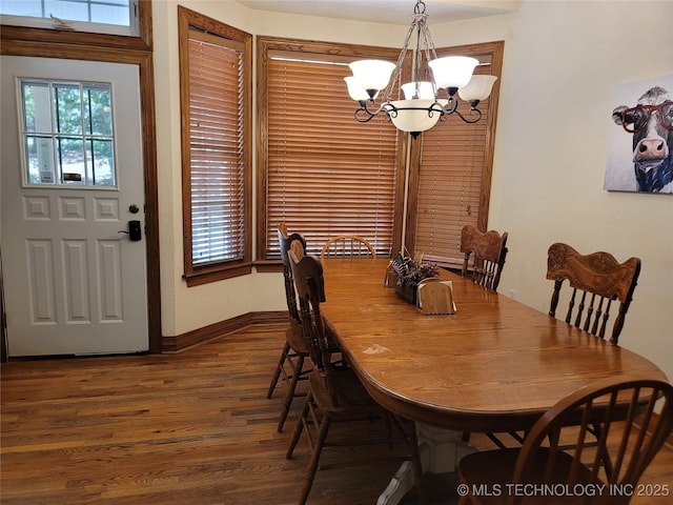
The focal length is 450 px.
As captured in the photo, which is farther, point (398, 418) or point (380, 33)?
point (380, 33)

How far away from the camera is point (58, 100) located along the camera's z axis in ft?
9.62

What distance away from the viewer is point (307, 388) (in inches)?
113

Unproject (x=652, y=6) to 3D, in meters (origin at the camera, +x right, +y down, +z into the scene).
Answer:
(1.70, -1.32, 2.41)

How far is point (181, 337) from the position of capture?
3.37m

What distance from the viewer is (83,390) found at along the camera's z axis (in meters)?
2.75

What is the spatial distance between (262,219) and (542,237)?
2.24m

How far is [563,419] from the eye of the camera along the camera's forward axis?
1.06 meters

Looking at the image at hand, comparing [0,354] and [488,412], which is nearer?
[488,412]

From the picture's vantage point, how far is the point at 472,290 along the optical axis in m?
2.41

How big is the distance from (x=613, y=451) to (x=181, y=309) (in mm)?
2833

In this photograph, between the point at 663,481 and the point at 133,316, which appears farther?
the point at 133,316

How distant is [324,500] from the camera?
1.90 meters

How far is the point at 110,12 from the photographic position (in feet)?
9.71

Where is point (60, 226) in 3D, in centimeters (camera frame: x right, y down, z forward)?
(-187, -17, 304)

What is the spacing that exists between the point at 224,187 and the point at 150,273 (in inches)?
35.1

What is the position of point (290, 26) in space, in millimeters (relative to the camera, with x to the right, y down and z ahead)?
(-372, -1833, 3643)

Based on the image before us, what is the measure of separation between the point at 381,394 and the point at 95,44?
2.92 metres

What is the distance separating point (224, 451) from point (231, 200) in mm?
2086

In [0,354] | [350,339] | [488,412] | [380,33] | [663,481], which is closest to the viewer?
[488,412]

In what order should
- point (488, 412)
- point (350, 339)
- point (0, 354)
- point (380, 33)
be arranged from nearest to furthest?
point (488, 412), point (350, 339), point (0, 354), point (380, 33)

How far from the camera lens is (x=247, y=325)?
3.94m

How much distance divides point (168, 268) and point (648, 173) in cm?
306
